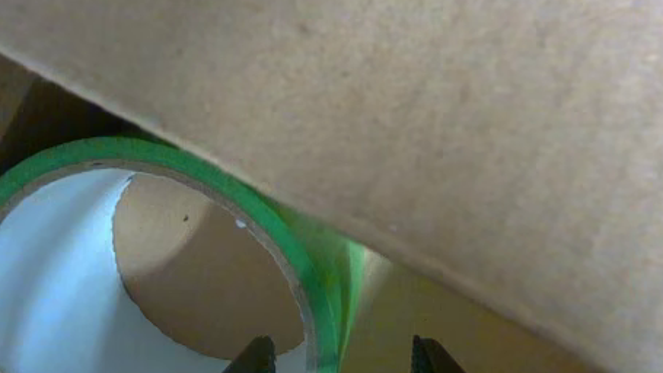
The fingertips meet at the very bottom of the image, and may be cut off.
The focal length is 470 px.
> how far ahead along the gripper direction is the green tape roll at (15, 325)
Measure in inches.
1 inch
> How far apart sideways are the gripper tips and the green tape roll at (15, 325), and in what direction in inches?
3 inches to the left
